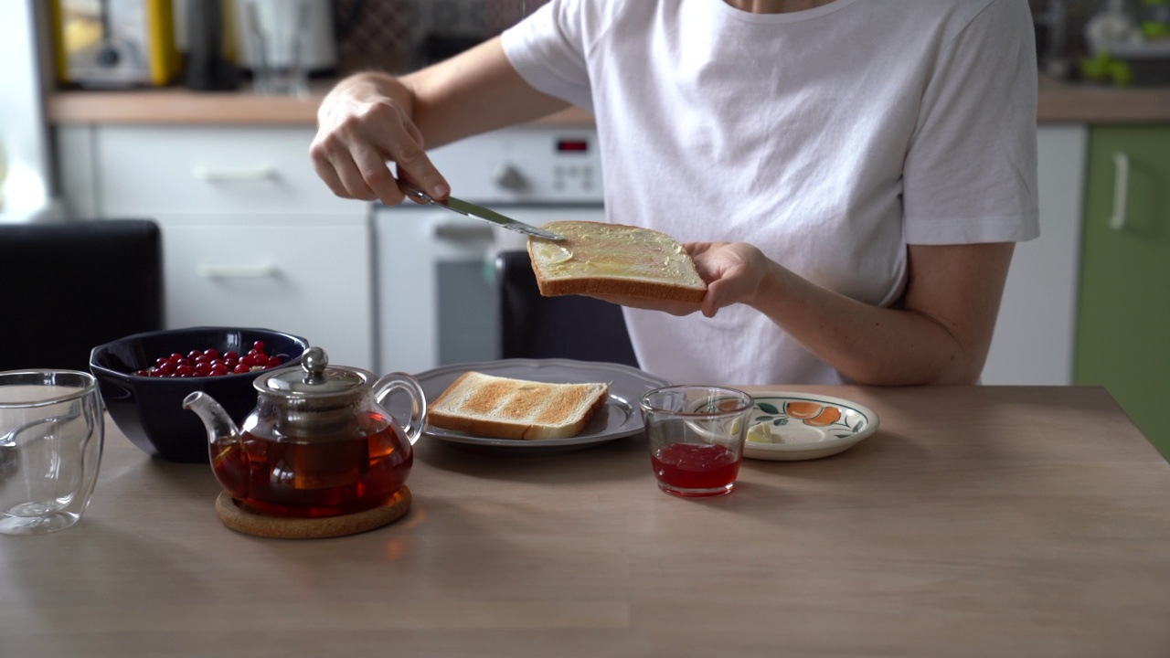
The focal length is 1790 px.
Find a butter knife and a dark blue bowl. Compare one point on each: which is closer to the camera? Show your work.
Butter knife: at (479, 213), depth ≈ 145.1 cm
Dark blue bowl: at (166, 395), depth ≈ 128.1 cm
Depths: 128.1 < 145.1
Closer: dark blue bowl
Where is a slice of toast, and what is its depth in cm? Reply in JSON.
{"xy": [516, 407], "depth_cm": 139.1}
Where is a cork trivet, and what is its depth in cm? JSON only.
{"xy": [312, 525], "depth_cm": 119.8}
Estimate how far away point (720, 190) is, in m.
1.714
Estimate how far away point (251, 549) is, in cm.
118.2
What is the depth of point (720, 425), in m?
1.261
